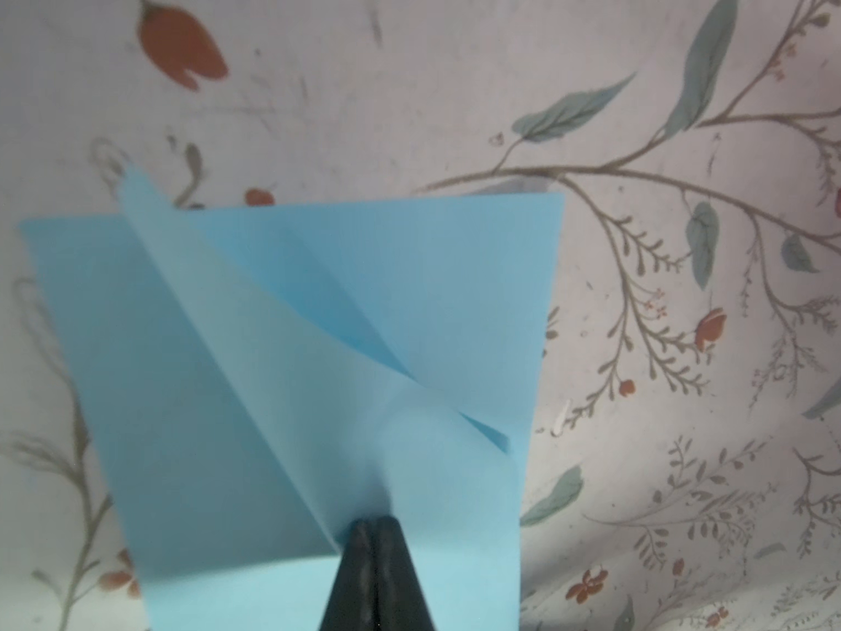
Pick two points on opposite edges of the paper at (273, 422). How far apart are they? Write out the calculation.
Physical span: about 10.2 cm
Endpoints: (82, 410), (529, 439)
Apparent span = sqrt((529 - 82)^2 + (439 - 410)^2) = 448 px
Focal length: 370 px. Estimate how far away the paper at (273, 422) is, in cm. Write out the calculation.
Depth = focal length * physical span / apparent span = 370 * 10.2 / 448 = 8.4 cm
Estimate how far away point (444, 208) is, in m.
0.075
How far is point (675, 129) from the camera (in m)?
0.084
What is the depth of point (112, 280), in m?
0.063
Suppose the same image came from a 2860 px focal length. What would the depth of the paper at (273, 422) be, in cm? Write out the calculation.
Depth = focal length * physical span / apparent span = 2860 * 10.2 / 448 = 65.1 cm
